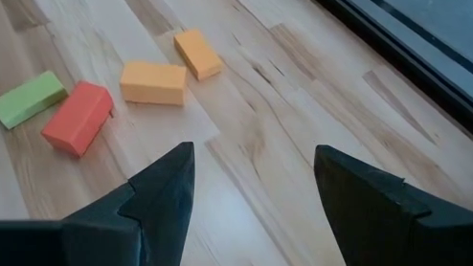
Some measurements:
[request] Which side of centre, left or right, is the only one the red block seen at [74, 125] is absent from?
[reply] Right
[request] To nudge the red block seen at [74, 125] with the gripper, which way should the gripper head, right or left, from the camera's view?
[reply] Left
